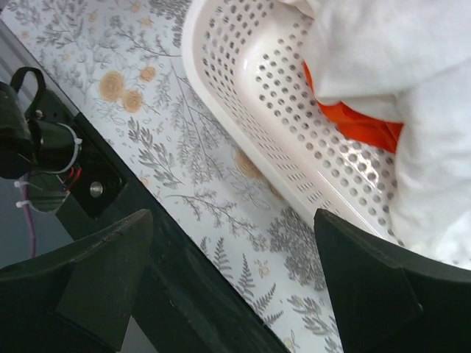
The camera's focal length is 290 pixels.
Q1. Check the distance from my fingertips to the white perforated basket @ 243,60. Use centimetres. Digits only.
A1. 21.2

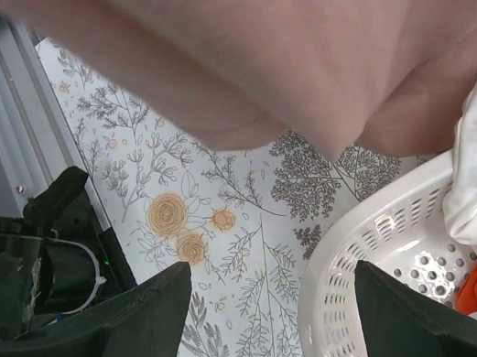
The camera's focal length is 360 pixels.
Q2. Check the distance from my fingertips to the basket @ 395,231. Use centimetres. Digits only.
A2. 12.9

